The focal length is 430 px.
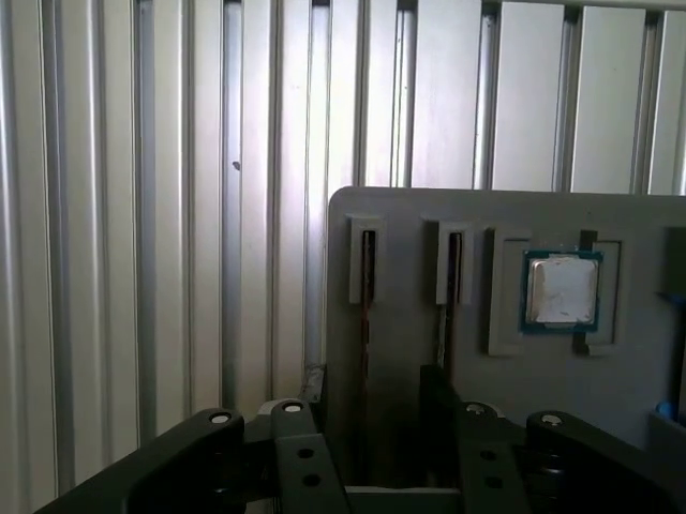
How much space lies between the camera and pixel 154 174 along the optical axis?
197mm

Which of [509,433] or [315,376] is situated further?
[315,376]

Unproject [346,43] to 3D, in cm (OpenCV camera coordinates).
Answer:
(0.1, -10.1, 19.4)

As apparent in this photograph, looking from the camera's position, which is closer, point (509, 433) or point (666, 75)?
point (509, 433)

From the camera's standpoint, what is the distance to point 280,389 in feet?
0.683

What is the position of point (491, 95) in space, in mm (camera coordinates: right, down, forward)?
(70, -79, 199)

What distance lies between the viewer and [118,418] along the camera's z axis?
0.679ft

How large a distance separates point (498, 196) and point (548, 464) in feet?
0.406

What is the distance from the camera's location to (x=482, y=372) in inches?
7.99

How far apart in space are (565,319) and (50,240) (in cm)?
24.1

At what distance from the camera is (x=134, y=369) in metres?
0.205

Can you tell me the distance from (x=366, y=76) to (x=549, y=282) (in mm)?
125

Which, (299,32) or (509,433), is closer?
(509,433)

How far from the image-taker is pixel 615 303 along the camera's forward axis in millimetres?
193

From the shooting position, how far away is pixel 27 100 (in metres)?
0.191

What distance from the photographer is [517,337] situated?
0.631 ft

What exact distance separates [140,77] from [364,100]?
0.104 m
